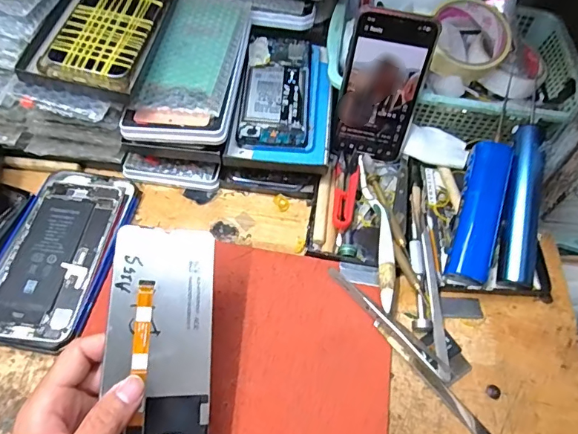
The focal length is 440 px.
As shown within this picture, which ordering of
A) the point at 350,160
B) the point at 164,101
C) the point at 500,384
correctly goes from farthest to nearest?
the point at 350,160 > the point at 164,101 > the point at 500,384

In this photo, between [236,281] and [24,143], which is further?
[24,143]

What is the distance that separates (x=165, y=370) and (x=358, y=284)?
0.179m

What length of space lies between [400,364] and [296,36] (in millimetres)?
369

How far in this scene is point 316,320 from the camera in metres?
0.381

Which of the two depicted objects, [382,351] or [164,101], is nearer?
[382,351]

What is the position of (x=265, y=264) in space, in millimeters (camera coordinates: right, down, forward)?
(-22, 43, 407)

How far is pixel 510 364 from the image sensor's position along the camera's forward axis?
370mm

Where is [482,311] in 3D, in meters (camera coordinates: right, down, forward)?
(0.173, 0.085, 0.395)

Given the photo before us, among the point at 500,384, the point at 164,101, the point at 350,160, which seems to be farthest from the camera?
the point at 350,160

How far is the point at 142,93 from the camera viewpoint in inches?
16.42

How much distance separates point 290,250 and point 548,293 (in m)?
0.240

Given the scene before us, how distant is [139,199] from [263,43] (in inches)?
8.67

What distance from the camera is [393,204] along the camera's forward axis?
442 millimetres

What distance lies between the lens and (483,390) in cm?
35.8

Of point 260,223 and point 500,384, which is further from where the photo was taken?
point 260,223

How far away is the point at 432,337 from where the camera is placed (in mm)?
374

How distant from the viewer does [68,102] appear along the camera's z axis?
1.255 ft

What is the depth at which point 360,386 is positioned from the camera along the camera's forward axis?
0.352 metres

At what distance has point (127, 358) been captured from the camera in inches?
11.58

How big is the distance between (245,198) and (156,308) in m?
0.172

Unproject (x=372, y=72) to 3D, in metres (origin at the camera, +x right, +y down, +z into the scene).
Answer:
(0.079, -0.137, 0.421)

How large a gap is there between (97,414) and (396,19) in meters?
0.379
